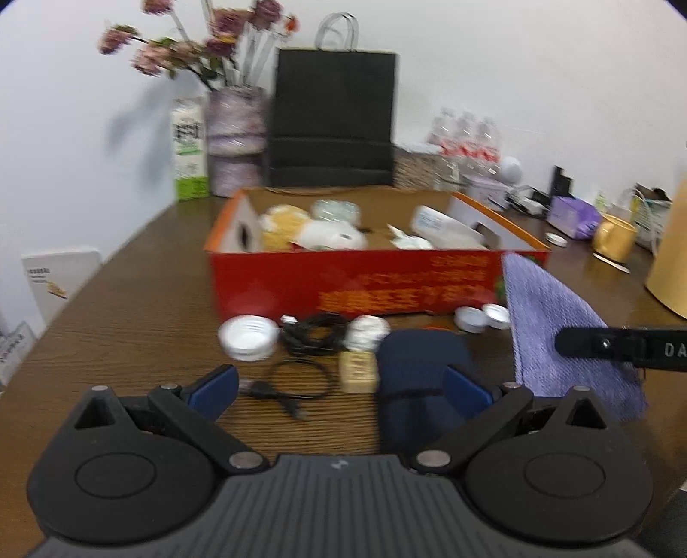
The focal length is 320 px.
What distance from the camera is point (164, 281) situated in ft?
1.091

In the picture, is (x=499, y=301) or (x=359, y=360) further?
(x=499, y=301)

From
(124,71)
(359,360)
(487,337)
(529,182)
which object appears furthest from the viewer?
(529,182)

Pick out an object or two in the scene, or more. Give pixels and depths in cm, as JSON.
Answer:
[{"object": "dark blue pouch", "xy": [423, 365], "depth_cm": 20.5}]

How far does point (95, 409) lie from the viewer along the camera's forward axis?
70 millimetres

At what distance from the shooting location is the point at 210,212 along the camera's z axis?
0.560m

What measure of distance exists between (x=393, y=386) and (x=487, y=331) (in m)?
0.136

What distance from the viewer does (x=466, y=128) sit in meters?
0.695

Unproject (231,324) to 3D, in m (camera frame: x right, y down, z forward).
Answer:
(-0.087, 0.030, 0.244)

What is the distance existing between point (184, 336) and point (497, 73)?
902 mm

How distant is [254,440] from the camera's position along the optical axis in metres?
0.176

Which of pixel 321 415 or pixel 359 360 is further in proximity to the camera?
pixel 359 360

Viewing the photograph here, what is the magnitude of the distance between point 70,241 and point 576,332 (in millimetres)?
1179

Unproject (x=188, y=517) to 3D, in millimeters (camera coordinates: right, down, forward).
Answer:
(-26, 39, 39)

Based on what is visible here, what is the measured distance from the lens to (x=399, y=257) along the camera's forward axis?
0.252 metres

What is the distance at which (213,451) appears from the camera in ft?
0.200

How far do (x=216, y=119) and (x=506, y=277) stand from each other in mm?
609

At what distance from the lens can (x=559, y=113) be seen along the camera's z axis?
2.253 feet
